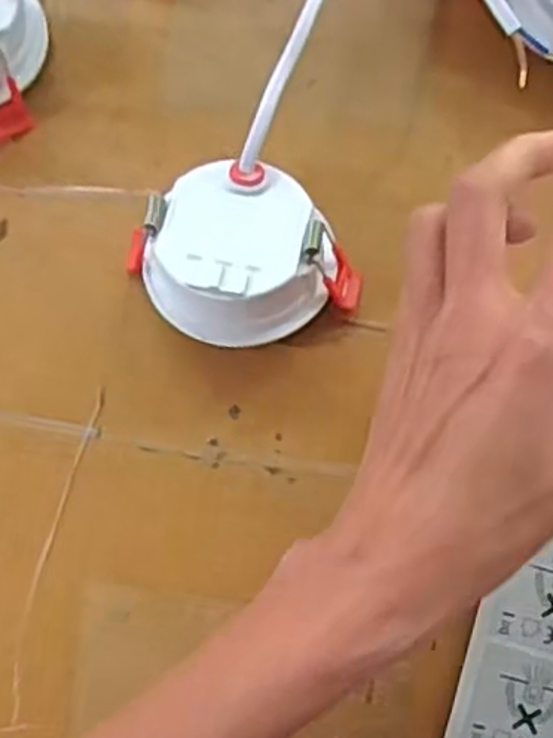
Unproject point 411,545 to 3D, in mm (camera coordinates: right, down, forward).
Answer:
(38, 50, 247)

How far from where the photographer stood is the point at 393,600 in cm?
24.5

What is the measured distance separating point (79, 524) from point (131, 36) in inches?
7.87

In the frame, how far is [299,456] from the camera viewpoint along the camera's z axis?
0.349m

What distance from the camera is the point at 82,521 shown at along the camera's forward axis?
0.350 metres

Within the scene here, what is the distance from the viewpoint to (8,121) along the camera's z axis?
15.48 inches

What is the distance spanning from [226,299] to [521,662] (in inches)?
6.73

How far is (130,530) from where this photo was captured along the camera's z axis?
1.142 feet

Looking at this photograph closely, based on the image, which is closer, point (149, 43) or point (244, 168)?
point (244, 168)

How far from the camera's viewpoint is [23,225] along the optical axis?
387 mm

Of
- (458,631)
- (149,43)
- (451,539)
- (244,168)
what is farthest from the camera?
(149,43)

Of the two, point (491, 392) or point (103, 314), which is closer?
point (491, 392)

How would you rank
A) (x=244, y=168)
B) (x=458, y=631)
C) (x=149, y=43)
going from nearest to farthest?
(x=458, y=631)
(x=244, y=168)
(x=149, y=43)

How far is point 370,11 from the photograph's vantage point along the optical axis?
0.399 meters

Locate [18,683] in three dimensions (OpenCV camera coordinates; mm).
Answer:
(-96, 118, 335)

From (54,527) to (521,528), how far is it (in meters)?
0.187

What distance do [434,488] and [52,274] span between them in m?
0.198

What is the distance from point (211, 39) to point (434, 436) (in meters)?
0.220

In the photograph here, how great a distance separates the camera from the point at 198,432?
356mm

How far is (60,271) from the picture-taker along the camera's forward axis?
0.381m

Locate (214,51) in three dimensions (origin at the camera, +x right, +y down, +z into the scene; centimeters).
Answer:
(-2.3, -12.5, 39.9)

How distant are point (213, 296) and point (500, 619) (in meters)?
0.157

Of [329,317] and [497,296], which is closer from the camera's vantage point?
[497,296]
